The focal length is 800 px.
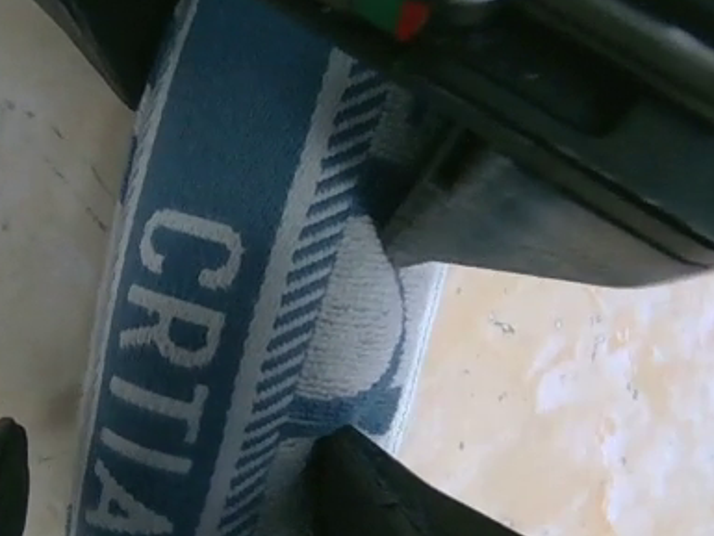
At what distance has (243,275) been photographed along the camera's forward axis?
11.2 centimetres

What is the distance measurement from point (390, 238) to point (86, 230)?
0.065m

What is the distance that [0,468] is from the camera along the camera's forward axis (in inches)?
4.46

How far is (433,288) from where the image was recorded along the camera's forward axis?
139 mm

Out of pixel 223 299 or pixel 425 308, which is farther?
pixel 425 308

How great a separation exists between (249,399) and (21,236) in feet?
0.193

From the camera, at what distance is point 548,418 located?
24.1 cm

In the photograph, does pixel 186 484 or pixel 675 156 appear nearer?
pixel 675 156

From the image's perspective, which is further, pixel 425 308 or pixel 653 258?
pixel 425 308

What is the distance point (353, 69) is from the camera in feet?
0.362

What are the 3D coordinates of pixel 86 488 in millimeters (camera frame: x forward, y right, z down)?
(121, -43, 35)

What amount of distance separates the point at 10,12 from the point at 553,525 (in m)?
0.210

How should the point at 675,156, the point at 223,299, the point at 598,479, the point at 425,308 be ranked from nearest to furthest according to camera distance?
the point at 675,156
the point at 223,299
the point at 425,308
the point at 598,479

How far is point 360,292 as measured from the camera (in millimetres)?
121

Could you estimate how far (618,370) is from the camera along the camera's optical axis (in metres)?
0.255

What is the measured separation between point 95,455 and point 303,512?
0.034 m

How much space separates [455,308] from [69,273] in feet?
0.331

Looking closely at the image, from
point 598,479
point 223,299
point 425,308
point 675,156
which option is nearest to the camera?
point 675,156

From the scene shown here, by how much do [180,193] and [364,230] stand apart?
1.05 inches

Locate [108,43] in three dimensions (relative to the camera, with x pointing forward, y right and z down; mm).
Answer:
(120, -38, -34)

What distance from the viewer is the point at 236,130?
11.1cm

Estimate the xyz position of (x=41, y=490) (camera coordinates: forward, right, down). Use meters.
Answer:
(0.153, -0.064, 0.046)

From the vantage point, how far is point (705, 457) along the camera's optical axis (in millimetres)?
295
